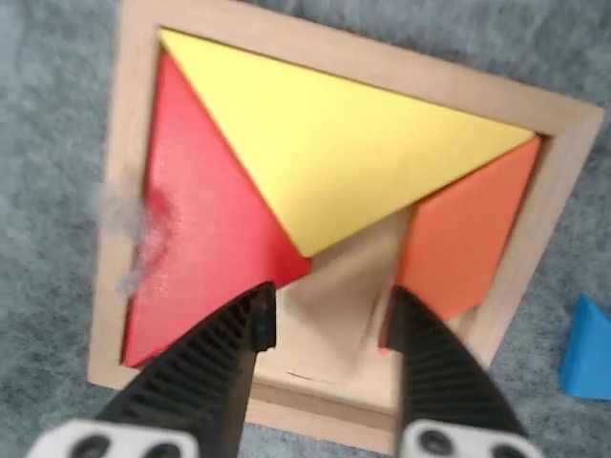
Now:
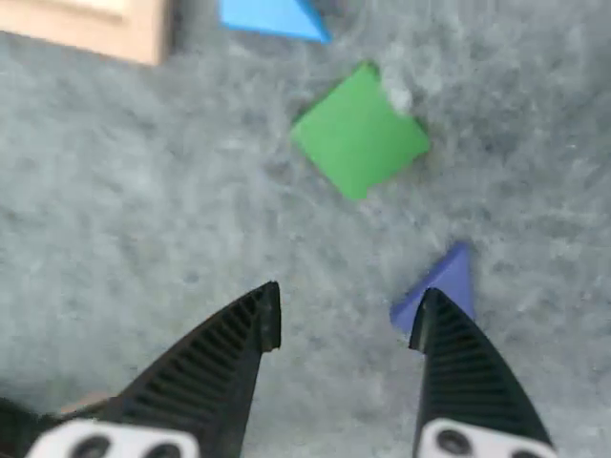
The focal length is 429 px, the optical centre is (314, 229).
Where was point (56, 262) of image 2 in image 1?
out of view
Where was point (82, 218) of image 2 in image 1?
out of view
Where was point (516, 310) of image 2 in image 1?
out of view
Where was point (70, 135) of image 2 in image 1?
out of view
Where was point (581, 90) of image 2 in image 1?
out of view
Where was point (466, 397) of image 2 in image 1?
on the gripper
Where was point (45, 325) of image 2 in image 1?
out of view
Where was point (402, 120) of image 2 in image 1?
out of view
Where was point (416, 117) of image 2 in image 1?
out of view
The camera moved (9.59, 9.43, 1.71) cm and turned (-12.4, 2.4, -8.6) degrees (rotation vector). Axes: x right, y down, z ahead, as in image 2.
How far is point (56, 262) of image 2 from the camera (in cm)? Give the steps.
Same point in image 1: out of view, so can't triangulate
Depth: about 19.1 cm
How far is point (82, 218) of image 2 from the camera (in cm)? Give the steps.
Same point in image 1: out of view, so can't triangulate
Depth: about 17.8 cm
